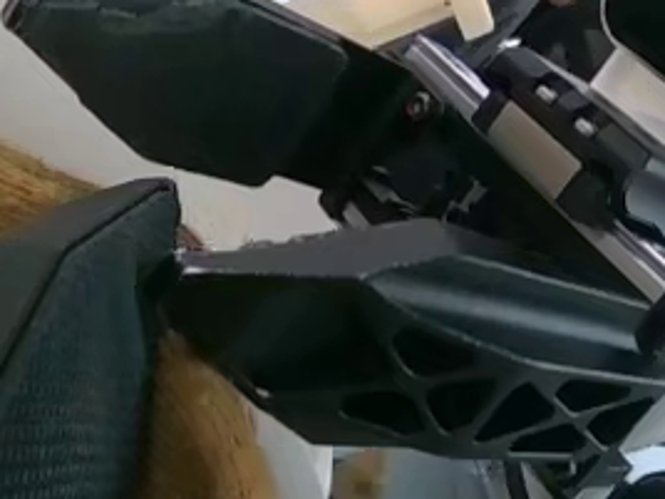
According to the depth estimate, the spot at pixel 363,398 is 0.100m from the camera.
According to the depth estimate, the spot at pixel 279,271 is 0.092m from the camera.
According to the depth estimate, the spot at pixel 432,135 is 0.160m from the camera.
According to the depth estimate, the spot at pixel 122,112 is 0.143m from the camera.
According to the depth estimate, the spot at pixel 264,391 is 0.098m from the camera.
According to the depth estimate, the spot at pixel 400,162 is 0.165m from the camera.
